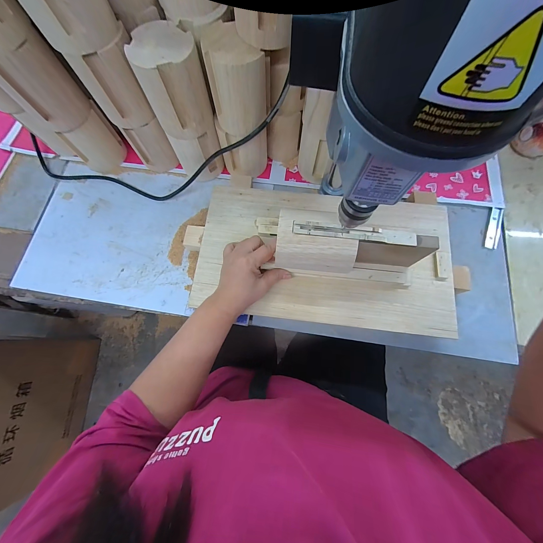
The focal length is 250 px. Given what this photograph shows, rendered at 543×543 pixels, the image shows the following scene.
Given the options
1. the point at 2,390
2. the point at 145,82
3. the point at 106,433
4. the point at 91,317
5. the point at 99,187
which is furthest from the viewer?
the point at 91,317

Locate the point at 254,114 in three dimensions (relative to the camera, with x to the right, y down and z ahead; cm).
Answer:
(-2.3, -21.6, 33.6)

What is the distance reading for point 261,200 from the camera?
0.41 metres

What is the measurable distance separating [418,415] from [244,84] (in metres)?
1.17

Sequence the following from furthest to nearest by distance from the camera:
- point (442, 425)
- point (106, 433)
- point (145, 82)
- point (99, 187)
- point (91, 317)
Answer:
point (91, 317) > point (442, 425) > point (99, 187) > point (145, 82) > point (106, 433)

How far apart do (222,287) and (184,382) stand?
0.12 metres

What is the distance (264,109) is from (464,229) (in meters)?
0.38

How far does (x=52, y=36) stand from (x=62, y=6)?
43 millimetres

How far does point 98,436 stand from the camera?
0.766 ft

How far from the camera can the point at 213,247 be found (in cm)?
39.1

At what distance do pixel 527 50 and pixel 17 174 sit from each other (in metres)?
0.70

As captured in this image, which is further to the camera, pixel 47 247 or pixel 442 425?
pixel 442 425

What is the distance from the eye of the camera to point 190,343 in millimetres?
292

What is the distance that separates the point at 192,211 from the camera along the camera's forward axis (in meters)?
0.44

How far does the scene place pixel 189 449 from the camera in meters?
0.19

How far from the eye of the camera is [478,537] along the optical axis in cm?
15.0

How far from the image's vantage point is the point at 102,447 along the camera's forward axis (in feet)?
0.75

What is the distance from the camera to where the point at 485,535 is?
0.15m

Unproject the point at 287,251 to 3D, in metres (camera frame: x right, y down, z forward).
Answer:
(0.020, -0.025, 0.308)

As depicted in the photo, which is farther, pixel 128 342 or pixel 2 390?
pixel 128 342

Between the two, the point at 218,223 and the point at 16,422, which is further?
the point at 16,422

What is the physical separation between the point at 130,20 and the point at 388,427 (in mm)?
553

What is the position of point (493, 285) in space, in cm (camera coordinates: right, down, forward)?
(35.7, 2.2, 39.7)
